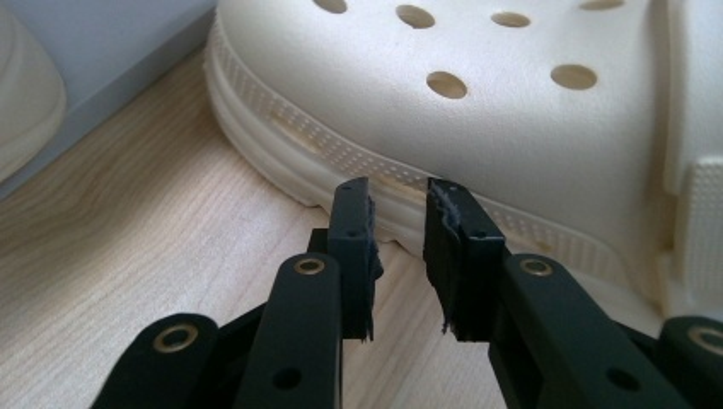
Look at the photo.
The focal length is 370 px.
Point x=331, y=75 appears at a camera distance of 0.094 metres.
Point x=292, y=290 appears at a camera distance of 0.065 metres.
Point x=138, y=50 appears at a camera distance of 0.136 metres.
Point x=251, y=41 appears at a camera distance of 0.100 metres.
